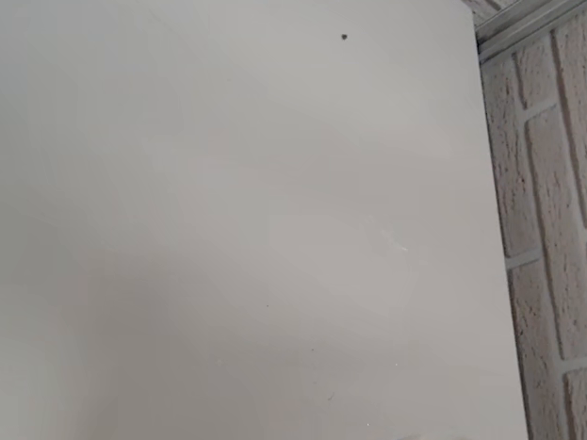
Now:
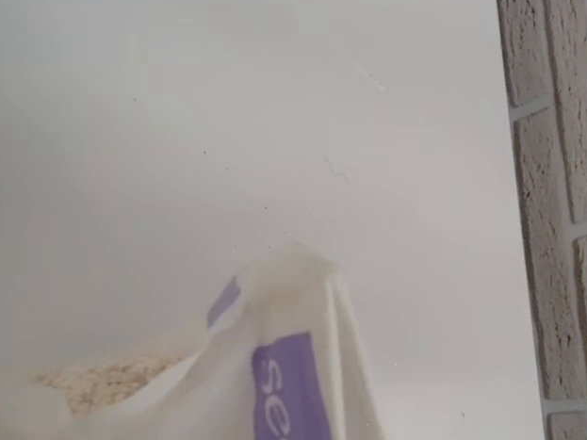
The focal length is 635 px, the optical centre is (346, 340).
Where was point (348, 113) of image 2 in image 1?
[378, 269]
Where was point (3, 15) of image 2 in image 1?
[132, 204]
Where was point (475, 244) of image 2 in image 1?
[480, 378]
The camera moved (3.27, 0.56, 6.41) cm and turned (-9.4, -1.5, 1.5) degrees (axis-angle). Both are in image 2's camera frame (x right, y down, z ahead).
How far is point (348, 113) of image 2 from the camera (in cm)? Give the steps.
Match in image 1: (378, 269)
Lens distortion: small, but non-square pixels can throw off triangulation
Depth by eye ≈ 39.6 cm
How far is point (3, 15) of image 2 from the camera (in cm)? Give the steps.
Match in image 1: (132, 204)
Lens distortion: small, but non-square pixels can throw off triangulation
Depth by eye ≈ 25.7 cm
